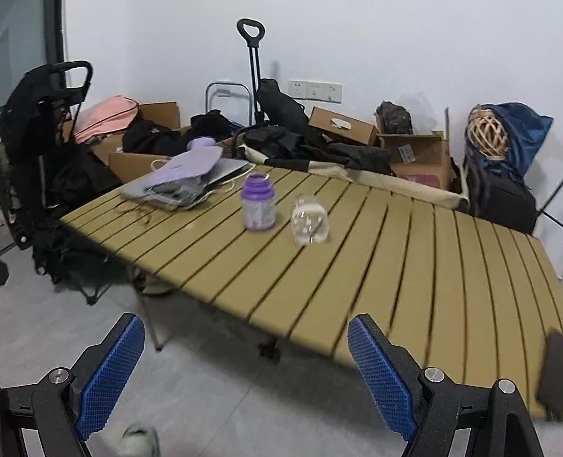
From the camera, how far is the spot at pixel column 115, row 64, in metres? Digits only.
=> 1.518
Need the closer of the bottle located at column 258, row 202 and the spot at pixel column 168, row 11 to the camera.
=> bottle located at column 258, row 202
Say which is more distant from the camera: the spot at pixel column 33, row 249 or the jar located at column 309, row 219.
=> spot at pixel column 33, row 249
Is the spot at pixel column 218, row 342 or the table located at column 415, row 273 the nearer one?
=> table located at column 415, row 273
